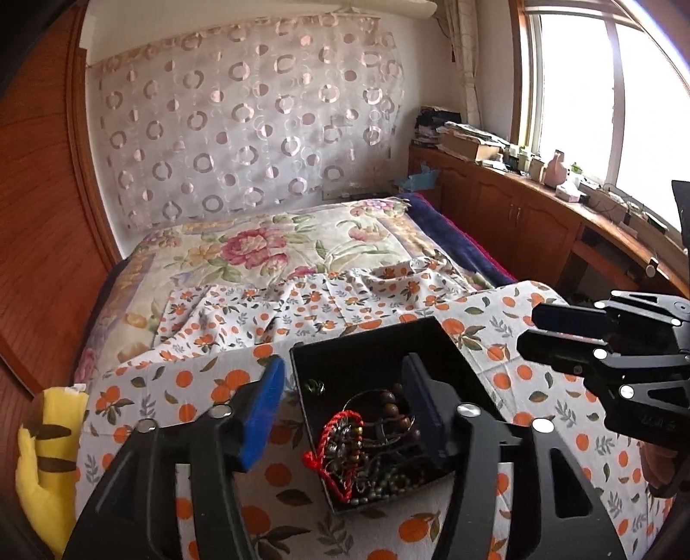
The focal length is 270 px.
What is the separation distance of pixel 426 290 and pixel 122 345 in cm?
81.2

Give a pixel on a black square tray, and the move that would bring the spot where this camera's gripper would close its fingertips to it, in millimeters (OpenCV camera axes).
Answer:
(449, 345), offset (86, 8, 72)

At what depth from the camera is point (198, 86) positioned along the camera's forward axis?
1.152m

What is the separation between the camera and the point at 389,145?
1.842 meters

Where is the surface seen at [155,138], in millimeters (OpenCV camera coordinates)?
(-1304, -1070, 1240)

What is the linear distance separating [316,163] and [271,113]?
20.34 inches

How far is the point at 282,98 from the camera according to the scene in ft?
4.664

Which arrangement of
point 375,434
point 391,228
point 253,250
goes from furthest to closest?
point 391,228, point 253,250, point 375,434

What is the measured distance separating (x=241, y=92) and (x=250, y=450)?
1.972 m

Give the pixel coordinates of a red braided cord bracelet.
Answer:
(332, 435)

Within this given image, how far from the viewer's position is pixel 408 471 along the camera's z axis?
159 millimetres

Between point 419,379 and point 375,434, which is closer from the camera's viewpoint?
point 419,379

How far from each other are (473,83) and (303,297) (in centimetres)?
200.9

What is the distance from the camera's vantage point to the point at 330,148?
1.754 m

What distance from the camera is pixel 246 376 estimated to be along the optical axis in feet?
0.786

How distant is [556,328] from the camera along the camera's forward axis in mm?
123

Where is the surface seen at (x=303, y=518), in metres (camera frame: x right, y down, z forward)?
(-0.030, 0.164, 0.139)

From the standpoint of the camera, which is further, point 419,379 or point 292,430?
point 292,430

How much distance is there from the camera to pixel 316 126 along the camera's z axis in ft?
5.319
